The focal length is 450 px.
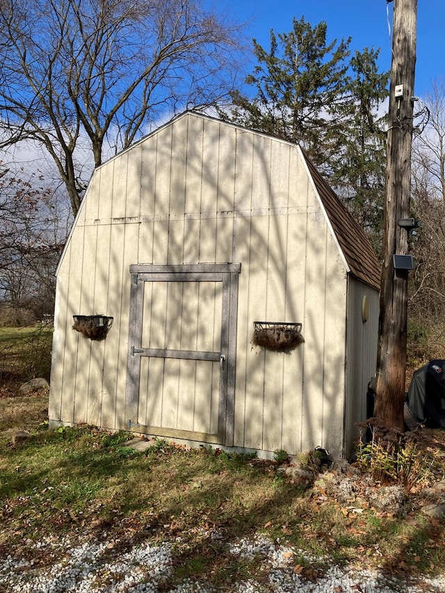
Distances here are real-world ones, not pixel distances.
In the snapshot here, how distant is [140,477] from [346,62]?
63.8 ft

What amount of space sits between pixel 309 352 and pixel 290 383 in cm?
42

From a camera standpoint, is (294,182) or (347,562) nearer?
(347,562)

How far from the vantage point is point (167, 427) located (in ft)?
19.1

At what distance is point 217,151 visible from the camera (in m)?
5.77

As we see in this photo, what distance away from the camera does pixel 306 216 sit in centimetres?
527

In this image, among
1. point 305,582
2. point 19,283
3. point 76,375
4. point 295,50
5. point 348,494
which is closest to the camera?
point 305,582

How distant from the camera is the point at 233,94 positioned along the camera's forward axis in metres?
15.5

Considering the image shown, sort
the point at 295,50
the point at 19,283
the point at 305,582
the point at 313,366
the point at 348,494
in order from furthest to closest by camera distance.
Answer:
the point at 295,50, the point at 19,283, the point at 313,366, the point at 348,494, the point at 305,582

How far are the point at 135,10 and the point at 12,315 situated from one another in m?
10.4

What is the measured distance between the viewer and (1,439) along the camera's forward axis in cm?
609

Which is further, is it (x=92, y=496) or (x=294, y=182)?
(x=294, y=182)

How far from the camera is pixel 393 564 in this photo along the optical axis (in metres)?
3.23

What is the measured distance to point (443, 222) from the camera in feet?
51.5

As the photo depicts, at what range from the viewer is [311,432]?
504 cm

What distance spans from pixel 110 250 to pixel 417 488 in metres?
4.72

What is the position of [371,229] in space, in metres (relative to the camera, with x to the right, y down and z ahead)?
(6.26, -2.83, 19.09)

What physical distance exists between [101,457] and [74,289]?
2.47 metres

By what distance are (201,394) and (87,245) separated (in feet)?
8.94

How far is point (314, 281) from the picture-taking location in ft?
16.9

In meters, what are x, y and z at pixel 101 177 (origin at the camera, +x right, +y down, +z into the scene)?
(-1.72, -1.70, 6.49)

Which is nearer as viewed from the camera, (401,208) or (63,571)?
(63,571)

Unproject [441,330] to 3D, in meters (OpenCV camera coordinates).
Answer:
(6.97, 1.09, 14.49)
